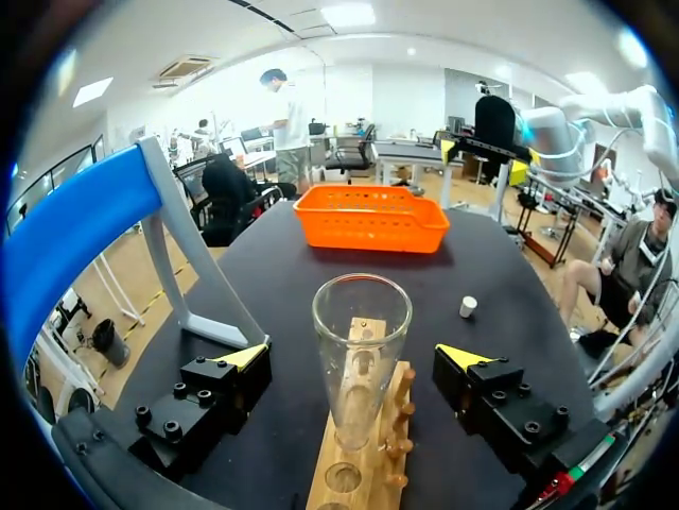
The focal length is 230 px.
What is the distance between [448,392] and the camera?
0.083 m

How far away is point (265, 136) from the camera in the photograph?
4.499 meters

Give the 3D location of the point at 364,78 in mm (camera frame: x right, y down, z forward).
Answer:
(302, -4001, 3564)

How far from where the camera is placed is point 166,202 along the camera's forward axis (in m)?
0.143

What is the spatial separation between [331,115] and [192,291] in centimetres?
505.2

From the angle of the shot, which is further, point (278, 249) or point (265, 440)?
point (278, 249)

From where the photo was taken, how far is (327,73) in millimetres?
3535

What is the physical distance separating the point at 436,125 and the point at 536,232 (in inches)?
129.48

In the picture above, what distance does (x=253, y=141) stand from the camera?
4407mm

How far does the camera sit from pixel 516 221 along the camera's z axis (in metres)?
2.414

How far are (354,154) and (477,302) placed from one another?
3097mm

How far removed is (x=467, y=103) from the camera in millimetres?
3583

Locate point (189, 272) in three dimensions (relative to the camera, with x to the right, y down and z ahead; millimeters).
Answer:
(-1451, 59, 1661)

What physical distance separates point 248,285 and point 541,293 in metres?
0.556

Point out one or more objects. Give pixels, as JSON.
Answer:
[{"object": "wooden rack", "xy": [366, 483]}, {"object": "test tube", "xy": [361, 340]}]

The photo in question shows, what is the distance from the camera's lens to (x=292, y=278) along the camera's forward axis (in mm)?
383

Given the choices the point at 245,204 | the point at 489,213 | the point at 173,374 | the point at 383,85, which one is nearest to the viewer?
the point at 173,374

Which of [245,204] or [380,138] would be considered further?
[380,138]
